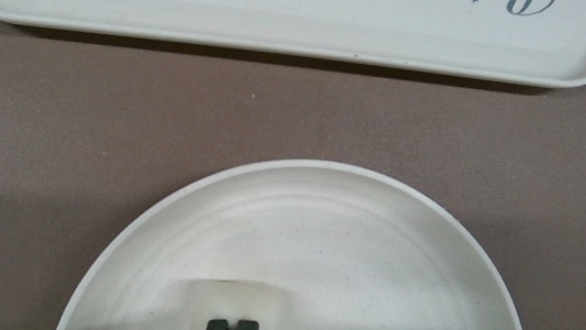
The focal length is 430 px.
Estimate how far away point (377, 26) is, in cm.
19.2
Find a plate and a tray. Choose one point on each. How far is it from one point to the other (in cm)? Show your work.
Plate: at (368, 289), depth ≈ 18.8 cm
Tray: at (502, 7), depth ≈ 19.8 cm
Offset in the image plane ≈ 14.6 cm
Depth offset = 19.8 - 18.8 = 1.0 cm
Distance = √(offset in the image plane² + depth offset²) = √(14.6² + 1.0²) = 14.6 cm
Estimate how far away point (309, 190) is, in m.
0.176
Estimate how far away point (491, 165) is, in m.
0.202
